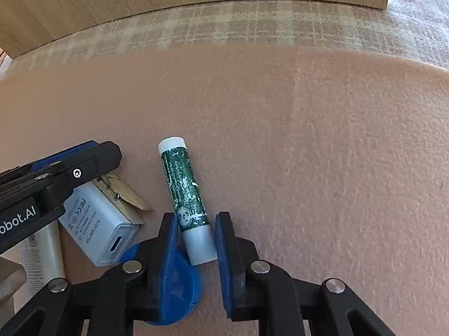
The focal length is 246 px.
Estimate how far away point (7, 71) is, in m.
0.338
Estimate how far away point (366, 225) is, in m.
0.098
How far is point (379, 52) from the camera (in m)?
0.116
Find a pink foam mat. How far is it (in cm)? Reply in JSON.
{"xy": [354, 179], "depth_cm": 10.7}
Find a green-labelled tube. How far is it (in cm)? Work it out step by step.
Position in the image: (185, 199)
Edges: (167, 137), (206, 263)
Size in pixels = sqrt((206 - 167)^2 + (263 - 137)^2) = 132 px
True size: about 6.8 cm
Distance = focal length * true size / size in pixels = 246 * 6.8 / 132 = 12.7 cm
